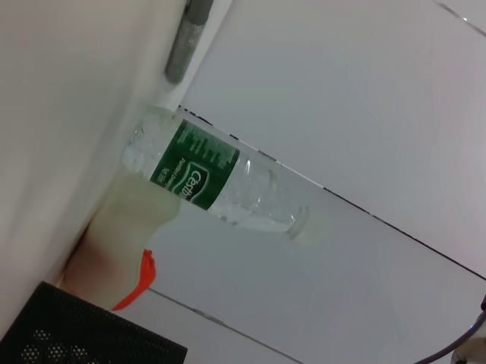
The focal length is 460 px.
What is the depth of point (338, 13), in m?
0.747
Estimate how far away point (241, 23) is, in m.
0.785
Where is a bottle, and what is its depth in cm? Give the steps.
Position in the image: (169, 151)
Edges: (134, 132), (305, 223)
Size in pixels = sqrt((305 - 134)**2 + (223 - 132)**2) = 194 px
True size ~ 15.9 cm
Distance from the camera = focal length * true size / size in pixels = 460 * 15.9 / 194 = 37.7 cm
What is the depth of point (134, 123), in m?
0.339
